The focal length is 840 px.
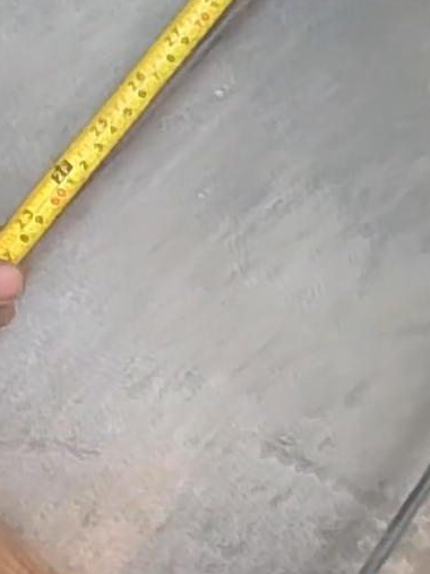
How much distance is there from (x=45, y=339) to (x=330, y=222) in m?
0.150

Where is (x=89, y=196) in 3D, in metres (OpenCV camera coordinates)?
(-0.061, -0.044, 0.402)

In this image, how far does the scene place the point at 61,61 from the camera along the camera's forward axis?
0.399m

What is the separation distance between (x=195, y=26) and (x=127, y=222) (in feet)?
0.327

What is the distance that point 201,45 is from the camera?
0.367 m

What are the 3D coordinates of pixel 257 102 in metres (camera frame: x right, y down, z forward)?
(0.021, -0.090, 0.404)

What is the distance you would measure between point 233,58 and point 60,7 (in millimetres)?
88

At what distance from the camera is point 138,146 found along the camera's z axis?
403 millimetres

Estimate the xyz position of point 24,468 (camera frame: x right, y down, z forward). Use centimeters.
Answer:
(-9.2, 8.7, 40.5)

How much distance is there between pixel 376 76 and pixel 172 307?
14.9cm

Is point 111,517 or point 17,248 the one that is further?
point 111,517

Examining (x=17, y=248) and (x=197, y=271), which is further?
(x=197, y=271)

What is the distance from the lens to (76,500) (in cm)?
40.7

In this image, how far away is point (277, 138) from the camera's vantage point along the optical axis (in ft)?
1.330

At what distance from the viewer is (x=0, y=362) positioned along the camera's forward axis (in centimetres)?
40.3

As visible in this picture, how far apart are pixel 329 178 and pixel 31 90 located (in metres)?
0.152

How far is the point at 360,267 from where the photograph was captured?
413mm

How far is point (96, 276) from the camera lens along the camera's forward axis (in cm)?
40.4

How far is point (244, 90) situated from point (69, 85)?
86 mm

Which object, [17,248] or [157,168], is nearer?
[17,248]

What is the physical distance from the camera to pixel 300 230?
411 millimetres
